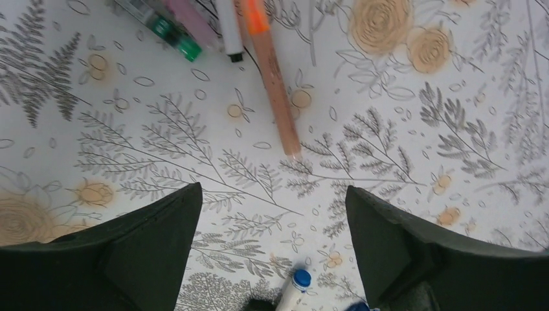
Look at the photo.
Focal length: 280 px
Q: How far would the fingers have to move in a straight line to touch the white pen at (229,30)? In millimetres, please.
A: about 90 millimetres
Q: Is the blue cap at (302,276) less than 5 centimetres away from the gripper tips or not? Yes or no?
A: no
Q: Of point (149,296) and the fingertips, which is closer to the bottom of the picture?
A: point (149,296)
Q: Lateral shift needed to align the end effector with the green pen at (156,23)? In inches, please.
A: 2.3 inches to the left
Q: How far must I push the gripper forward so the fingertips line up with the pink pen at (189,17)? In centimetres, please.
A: about 6.6 centimetres
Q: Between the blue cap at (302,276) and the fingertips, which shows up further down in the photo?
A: the blue cap at (302,276)
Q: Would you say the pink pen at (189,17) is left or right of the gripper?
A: left
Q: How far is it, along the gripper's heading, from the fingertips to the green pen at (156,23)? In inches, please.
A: about 2.4 inches
